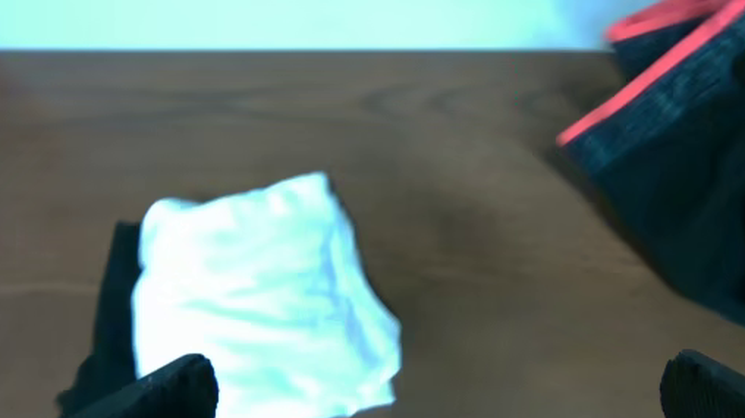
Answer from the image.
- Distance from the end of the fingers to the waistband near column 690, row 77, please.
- 28.5 cm.
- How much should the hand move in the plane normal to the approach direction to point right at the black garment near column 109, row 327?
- Left 27.8 cm / down 19.2 cm.
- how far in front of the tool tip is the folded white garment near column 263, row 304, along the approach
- 25.1 cm.
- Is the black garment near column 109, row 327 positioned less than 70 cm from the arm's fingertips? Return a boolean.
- True
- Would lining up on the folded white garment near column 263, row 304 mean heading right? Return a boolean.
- False
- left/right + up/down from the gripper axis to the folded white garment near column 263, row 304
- Left 14.9 cm / down 17.6 cm.
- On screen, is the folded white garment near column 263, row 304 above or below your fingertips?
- Above.
